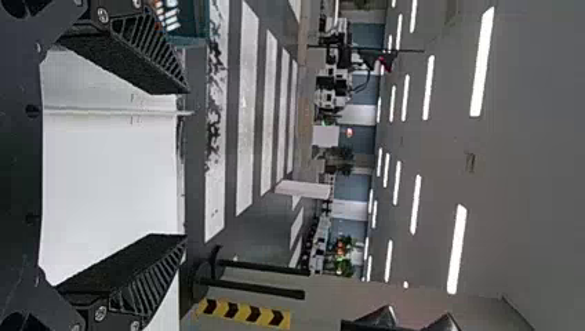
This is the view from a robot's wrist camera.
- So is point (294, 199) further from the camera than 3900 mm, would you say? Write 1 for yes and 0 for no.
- 1
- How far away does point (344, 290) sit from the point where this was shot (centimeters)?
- 280.4 cm
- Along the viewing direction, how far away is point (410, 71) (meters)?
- 7.840 m
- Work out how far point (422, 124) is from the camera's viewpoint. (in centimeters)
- 619.3 cm
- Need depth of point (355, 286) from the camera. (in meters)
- 2.880 m
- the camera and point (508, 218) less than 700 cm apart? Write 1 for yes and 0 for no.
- 1
